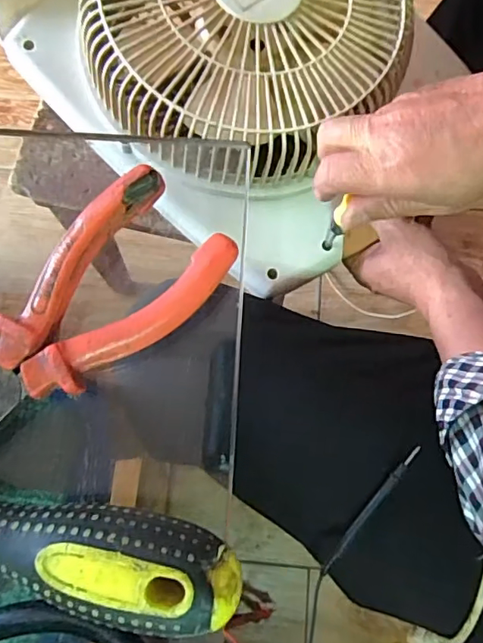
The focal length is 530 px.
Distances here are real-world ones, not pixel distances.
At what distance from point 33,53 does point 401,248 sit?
1.141ft

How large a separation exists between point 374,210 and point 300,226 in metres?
0.122

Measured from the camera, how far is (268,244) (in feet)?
1.448

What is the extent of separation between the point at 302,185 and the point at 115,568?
35.4cm

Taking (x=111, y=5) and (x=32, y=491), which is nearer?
(x=32, y=491)

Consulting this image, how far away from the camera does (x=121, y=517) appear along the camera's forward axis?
161mm

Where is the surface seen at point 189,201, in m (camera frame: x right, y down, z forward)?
(-0.042, -0.098, 0.431)

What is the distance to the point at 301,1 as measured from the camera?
1.279ft

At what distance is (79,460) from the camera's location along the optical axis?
204 mm

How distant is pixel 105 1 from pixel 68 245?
0.290 metres

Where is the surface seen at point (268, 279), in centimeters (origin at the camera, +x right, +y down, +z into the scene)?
(2.2, -3.6, 43.9)

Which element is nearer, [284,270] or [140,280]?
[284,270]

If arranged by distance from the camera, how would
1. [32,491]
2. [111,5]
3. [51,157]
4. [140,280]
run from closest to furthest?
[32,491]
[111,5]
[51,157]
[140,280]

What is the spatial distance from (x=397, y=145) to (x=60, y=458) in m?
0.232

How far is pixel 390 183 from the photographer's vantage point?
29.7cm

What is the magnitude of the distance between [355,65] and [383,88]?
0.091 ft

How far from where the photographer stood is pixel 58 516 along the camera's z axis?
162mm

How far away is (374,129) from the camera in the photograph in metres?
0.302

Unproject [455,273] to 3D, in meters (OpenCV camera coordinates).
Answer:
(0.163, -0.038, 0.404)

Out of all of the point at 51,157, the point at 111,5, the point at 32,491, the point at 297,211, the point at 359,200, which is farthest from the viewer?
the point at 51,157

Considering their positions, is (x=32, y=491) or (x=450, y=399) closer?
(x=32, y=491)

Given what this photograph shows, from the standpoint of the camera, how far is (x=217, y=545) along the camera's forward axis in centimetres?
16.0

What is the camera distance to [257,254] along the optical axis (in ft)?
1.440
